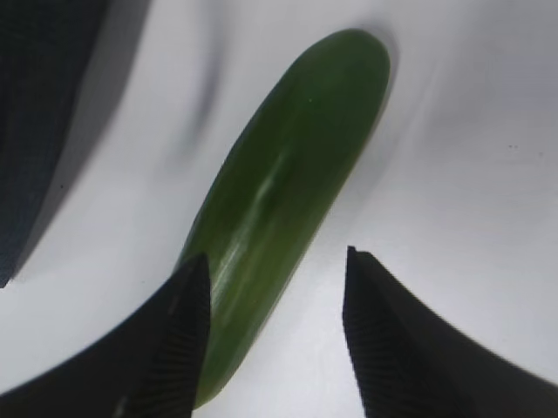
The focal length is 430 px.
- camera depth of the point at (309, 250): 200 millimetres
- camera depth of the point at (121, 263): 233 millimetres
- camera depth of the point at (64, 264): 245 millimetres
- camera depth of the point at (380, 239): 190 millimetres
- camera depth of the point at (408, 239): 186 millimetres
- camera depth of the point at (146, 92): 221 millimetres
